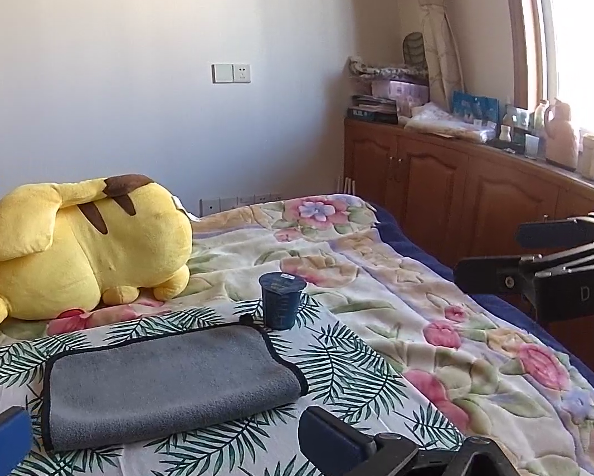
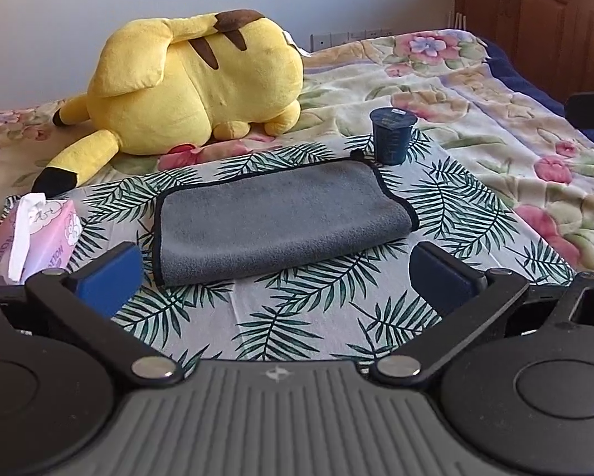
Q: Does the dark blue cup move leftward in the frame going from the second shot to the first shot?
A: yes
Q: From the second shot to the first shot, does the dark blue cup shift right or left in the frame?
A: left
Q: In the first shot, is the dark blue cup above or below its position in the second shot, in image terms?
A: below
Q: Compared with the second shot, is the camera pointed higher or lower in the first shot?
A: higher
